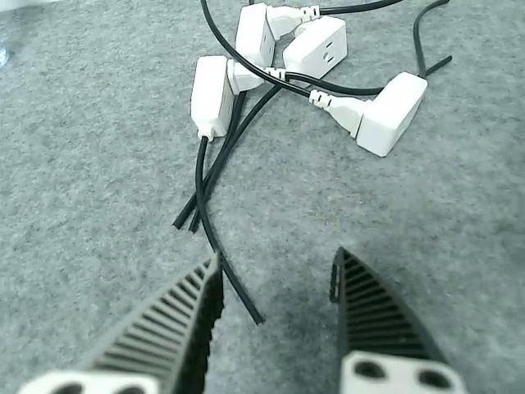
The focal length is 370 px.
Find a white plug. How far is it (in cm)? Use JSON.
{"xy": [212, 94], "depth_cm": 24.1}
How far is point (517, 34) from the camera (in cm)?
27.6
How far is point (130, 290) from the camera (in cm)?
20.4
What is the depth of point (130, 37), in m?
0.337
